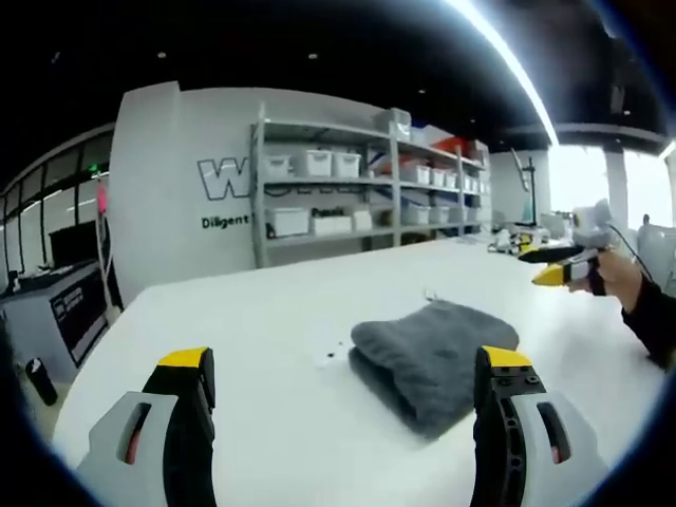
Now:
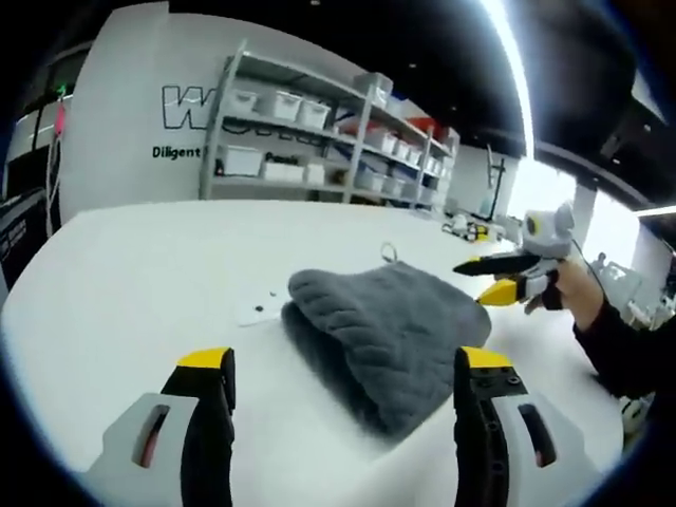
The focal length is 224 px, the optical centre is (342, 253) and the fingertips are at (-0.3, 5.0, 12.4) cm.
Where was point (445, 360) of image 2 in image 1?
[470, 374]
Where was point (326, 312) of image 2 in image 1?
[378, 350]
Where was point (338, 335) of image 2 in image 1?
[388, 365]
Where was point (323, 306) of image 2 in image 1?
[376, 347]
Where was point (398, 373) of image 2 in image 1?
[431, 386]
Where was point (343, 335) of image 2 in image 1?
[392, 364]
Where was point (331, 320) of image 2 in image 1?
[381, 356]
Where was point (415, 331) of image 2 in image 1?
[448, 354]
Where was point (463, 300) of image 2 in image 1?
[492, 323]
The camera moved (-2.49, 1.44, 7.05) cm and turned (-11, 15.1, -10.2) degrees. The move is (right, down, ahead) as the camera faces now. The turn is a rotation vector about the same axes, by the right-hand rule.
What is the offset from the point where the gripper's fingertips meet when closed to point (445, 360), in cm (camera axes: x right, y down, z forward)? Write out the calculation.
Match in image 1: (470, 374)
Lens distortion: too large to triangulate
Depth by eye ≈ 14.7 cm
Right of the camera ≈ 8.1 cm
Down from the camera ≈ 8.4 cm
From the fingertips = (right, down, depth) - fingertips = (8.1, 8.4, 14.7) - (-0.3, 5.0, 12.4) = (8.4, 3.4, 2.3) cm
Would the fingertips close on that exact spot? no
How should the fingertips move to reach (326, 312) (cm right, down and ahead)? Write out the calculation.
Match in image 1: (378, 350)
Lens distortion: too large to triangulate
Depth by eye ≈ 17.2 cm
Right of the camera = (x - centre x) * depth / focal length = (326 - 342) * 17.2 / 224 = -1.2 cm
Down from the camera = (y - centre y) * depth / focal length = (312 - 253) * 17.2 / 224 = 4.5 cm
From the fingertips = (right, down, depth) - fingertips = (-1.2, 4.5, 17.2) - (-0.3, 5.0, 12.4) = (-0.9, -0.5, 4.8) cm
Would the fingertips close on that exact spot? no
